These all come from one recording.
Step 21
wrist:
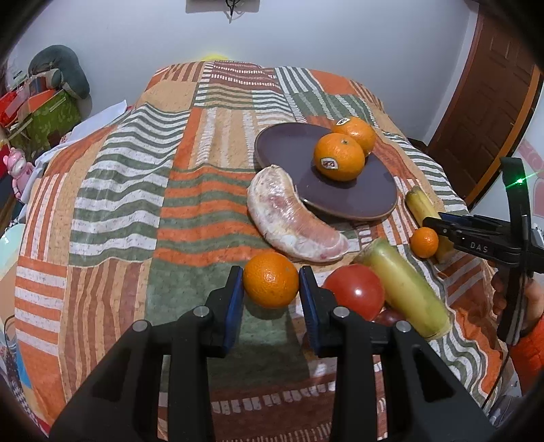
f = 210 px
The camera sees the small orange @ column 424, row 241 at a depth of 18.9 centimeters.
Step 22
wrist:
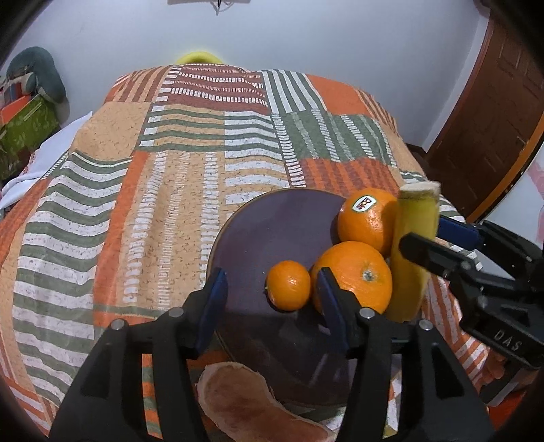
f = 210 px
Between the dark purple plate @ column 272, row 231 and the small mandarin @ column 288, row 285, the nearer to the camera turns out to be the small mandarin.
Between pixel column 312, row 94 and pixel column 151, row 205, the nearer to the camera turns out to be pixel column 151, row 205.
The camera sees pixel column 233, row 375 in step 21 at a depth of 10.6 centimeters.
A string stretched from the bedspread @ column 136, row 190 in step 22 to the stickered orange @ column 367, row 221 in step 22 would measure 21.6 centimeters.
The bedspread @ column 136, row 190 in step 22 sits 17.7 centimeters from the camera.
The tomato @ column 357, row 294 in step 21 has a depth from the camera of 12.2 centimeters.
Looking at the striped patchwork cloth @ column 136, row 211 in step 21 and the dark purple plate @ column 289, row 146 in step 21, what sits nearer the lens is the striped patchwork cloth.
